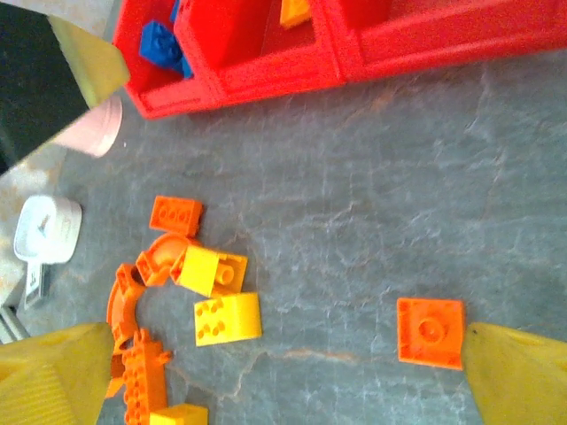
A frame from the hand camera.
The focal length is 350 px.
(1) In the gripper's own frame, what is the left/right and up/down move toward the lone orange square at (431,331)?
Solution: 74 mm to the right / 62 mm down
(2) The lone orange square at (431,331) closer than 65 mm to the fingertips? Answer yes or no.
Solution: no
